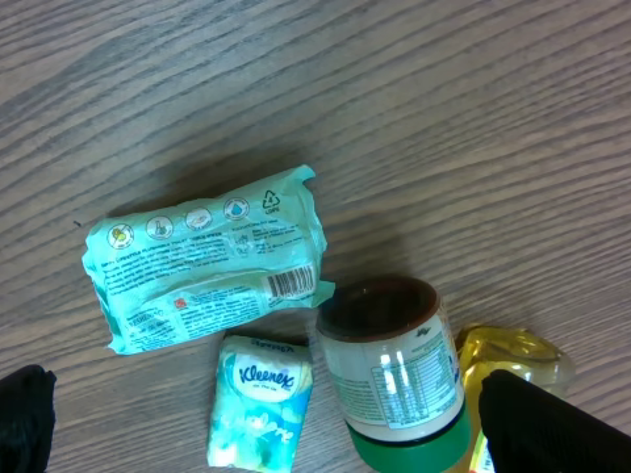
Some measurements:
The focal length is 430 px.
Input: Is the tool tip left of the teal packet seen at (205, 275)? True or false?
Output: false
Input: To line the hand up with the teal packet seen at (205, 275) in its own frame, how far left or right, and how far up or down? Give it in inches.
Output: left by 1.5 in, then down by 1.5 in
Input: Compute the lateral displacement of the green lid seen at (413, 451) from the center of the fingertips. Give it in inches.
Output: right by 2.6 in
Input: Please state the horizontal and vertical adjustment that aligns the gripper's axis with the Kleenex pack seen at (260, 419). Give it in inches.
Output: left by 0.4 in, then down by 4.8 in
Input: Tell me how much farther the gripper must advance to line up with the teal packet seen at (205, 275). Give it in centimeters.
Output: 11.8 cm
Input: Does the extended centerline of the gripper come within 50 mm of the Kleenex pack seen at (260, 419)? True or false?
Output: false
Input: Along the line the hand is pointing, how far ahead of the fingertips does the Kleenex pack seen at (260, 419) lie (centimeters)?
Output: 10.1 cm
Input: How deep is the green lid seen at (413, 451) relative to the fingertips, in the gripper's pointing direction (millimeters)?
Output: 73 mm
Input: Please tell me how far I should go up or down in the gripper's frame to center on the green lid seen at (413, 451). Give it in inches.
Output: down by 4.4 in
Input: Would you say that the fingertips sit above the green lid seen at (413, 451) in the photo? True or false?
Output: true
